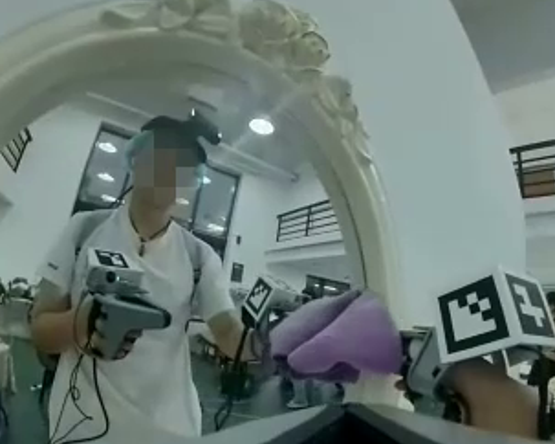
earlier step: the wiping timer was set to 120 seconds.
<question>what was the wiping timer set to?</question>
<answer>it was set to 120 seconds.</answer>
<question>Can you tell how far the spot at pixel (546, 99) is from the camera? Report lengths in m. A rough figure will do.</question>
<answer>2.90</answer>
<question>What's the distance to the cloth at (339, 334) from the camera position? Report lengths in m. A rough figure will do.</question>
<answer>0.27</answer>
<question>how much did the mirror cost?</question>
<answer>can't tell from the photo</answer>
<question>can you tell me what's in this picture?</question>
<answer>a gripper is holding a purple cloth up to a mirror with an ornate cream frame, and the mirror shows a person in a white shirt wearing headgear and holding gripper devices.</answer>
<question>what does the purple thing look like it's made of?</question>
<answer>it looks like it's made of soft fabric.</answer>
